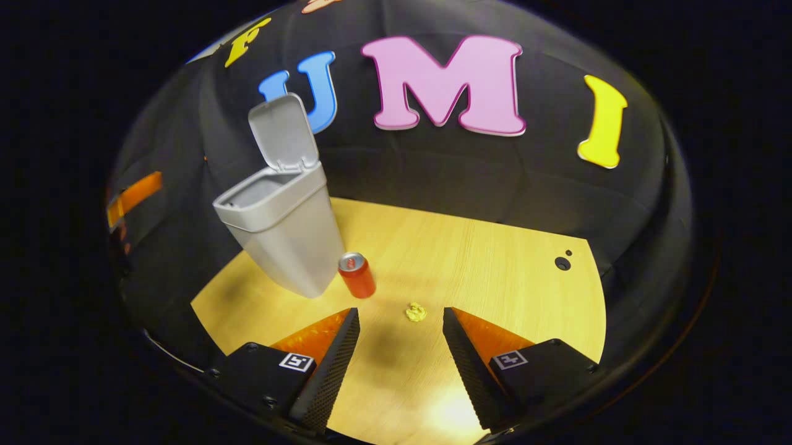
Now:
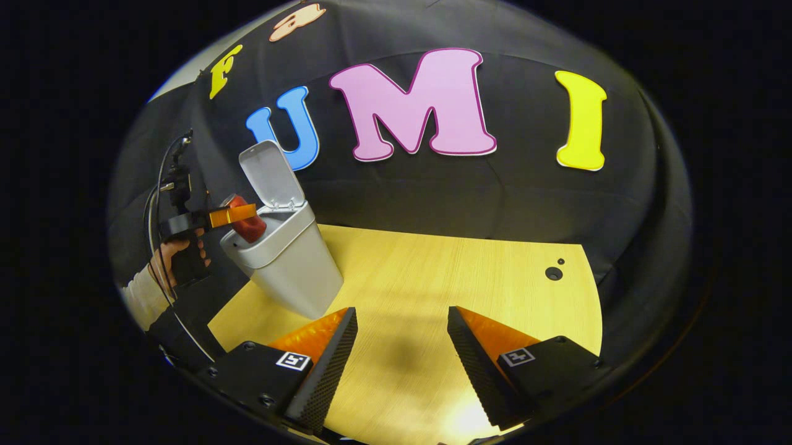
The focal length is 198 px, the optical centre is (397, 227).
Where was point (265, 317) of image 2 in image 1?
[256, 296]
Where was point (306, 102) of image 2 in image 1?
[331, 68]
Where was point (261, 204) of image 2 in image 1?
[264, 165]
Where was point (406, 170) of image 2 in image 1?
[429, 143]
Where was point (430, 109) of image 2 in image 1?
[465, 85]
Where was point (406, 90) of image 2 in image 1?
[442, 65]
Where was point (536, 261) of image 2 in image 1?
[545, 250]
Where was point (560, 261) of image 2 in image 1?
[568, 252]
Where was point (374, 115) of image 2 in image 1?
[404, 83]
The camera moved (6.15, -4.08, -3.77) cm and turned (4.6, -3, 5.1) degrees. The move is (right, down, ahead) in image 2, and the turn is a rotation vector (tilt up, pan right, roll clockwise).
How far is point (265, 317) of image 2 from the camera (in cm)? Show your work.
In image 1: (256, 296)
Lens distortion: too large to triangulate
Depth ≈ 49.4 cm
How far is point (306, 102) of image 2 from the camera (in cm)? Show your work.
In image 1: (331, 68)
Lens distortion: too large to triangulate
Depth ≈ 42.3 cm
